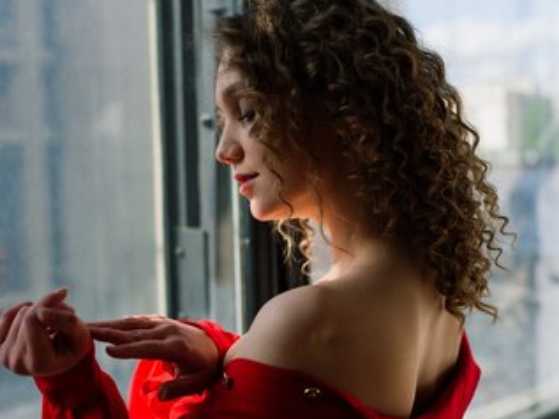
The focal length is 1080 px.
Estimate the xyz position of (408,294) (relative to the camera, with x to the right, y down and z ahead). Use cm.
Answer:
(14, 9, 114)

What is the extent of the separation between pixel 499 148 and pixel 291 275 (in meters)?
0.98

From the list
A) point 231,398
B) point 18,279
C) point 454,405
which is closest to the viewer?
point 231,398

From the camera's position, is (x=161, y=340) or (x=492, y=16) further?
(x=492, y=16)

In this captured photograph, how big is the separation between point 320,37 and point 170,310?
695 millimetres

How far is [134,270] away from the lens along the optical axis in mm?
1642

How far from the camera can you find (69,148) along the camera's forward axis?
1546 mm

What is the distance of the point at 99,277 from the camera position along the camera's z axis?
159cm

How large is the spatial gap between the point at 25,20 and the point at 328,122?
0.56m

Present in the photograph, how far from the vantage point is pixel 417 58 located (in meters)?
1.16

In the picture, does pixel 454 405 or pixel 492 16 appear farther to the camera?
pixel 492 16

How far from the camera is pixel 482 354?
2486 mm

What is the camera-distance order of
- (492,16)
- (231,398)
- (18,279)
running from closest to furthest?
(231,398) → (18,279) → (492,16)

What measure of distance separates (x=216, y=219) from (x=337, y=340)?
676 millimetres

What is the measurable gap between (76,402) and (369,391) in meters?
0.29

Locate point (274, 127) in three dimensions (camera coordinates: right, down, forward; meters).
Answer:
(-0.01, -0.08, 1.10)

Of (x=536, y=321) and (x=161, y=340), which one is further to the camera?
(x=536, y=321)

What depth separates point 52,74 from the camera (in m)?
1.52

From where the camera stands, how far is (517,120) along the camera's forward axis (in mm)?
2605

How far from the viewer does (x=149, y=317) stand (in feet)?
3.68

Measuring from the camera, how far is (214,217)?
1710mm

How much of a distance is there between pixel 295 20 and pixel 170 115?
1.90 ft

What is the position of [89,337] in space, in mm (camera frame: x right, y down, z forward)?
(-175, 118, 1011)
